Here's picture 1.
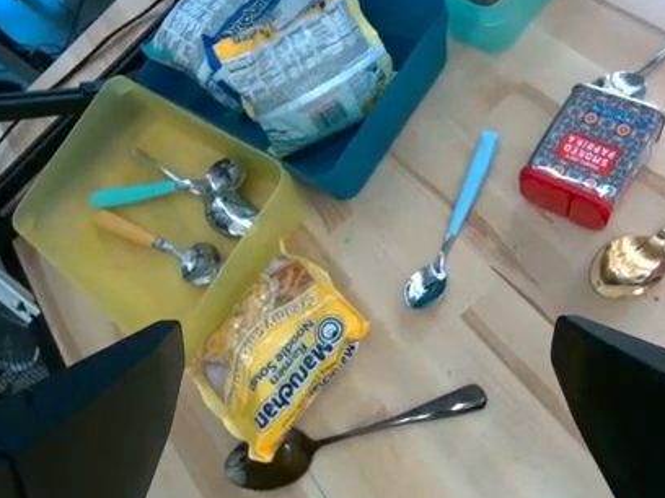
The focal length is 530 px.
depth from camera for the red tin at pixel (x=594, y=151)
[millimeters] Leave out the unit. 360
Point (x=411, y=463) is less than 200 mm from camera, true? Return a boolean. False
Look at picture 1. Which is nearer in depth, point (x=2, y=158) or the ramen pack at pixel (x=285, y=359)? ramen pack at pixel (x=285, y=359)
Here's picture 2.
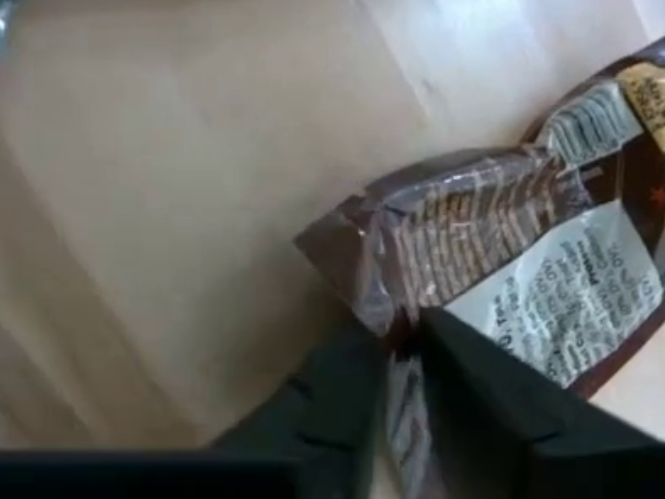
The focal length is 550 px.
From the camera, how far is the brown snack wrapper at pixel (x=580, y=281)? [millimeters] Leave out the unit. 118
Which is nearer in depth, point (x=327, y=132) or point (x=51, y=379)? point (x=51, y=379)
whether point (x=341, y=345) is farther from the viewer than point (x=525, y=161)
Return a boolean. False
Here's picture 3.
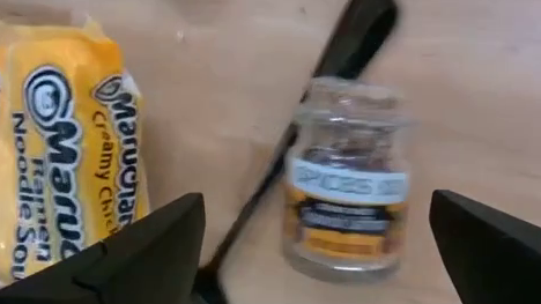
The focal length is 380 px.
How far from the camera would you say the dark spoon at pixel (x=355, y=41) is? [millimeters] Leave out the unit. 132
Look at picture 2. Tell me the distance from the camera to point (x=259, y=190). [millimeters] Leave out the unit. 99
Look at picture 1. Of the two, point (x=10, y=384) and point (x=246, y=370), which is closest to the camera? point (x=246, y=370)
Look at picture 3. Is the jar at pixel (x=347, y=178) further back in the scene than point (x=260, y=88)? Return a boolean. False
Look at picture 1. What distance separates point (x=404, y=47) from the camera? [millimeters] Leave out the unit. 492
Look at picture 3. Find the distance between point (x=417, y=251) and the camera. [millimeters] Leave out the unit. 141
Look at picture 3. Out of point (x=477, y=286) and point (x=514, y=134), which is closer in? point (x=477, y=286)
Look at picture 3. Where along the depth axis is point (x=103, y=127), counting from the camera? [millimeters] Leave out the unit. 129
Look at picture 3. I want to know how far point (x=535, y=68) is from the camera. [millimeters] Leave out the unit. 117
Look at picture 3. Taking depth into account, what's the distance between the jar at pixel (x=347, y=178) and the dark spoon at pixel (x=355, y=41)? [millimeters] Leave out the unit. 55
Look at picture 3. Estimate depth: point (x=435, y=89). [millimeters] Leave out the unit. 128
